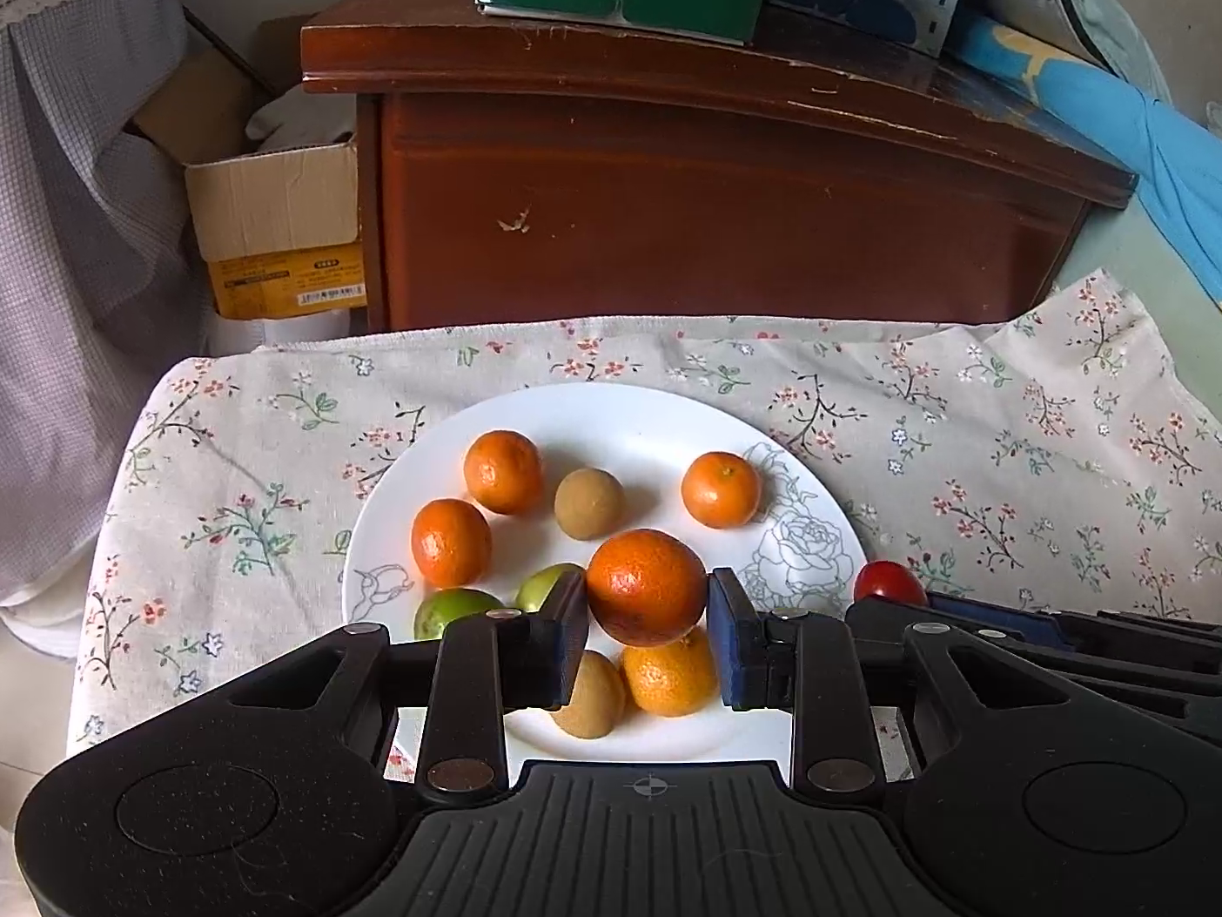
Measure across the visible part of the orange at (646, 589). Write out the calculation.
Real size ≈ 2.7 cm
Edge pixels: (646, 529), (646, 645)
Size in the image = 645 - 529 = 116 px
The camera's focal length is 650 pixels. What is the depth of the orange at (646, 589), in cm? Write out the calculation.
Depth = focal length · real size / size in the image = 650 · 2.7 / 116 = 15.1 cm
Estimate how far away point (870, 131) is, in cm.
27.9
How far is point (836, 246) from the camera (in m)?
0.351
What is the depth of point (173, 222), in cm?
33.8
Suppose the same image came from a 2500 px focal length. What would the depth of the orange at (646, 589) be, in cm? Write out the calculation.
Depth = focal length · real size / size in the image = 2500 · 2.7 / 116 = 58.2 cm
